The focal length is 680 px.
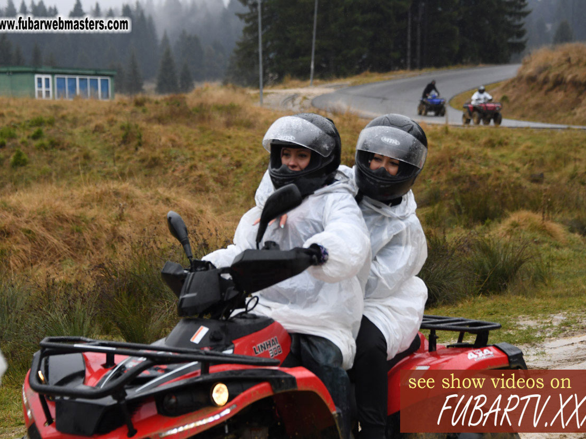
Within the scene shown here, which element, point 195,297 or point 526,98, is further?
point 526,98

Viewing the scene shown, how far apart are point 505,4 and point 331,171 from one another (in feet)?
221

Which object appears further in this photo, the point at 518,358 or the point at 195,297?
the point at 518,358

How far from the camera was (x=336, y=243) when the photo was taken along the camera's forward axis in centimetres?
284

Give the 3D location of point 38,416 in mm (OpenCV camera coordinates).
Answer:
(-973, 755, 2578)

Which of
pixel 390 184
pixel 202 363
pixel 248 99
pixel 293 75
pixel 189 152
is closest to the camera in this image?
pixel 202 363

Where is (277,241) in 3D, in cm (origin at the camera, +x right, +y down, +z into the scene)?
(-8, 11, 335)

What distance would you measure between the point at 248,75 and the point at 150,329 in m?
71.9

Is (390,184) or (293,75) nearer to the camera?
(390,184)

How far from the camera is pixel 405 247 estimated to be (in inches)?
144

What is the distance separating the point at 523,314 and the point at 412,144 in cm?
505

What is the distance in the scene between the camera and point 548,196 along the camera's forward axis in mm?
14652

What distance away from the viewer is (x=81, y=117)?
21.9 meters

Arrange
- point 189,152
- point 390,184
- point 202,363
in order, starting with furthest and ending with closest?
point 189,152, point 390,184, point 202,363

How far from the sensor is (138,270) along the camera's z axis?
311 inches

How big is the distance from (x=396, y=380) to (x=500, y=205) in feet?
36.2

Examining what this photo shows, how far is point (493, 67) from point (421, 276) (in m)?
49.4

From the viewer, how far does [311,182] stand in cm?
337

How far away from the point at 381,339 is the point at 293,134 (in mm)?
1103

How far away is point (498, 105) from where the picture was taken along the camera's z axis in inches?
965

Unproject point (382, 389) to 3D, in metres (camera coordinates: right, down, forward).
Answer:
(0.43, 0.82, 3.30)

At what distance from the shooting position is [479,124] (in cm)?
2518

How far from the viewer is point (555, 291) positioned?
9.31m
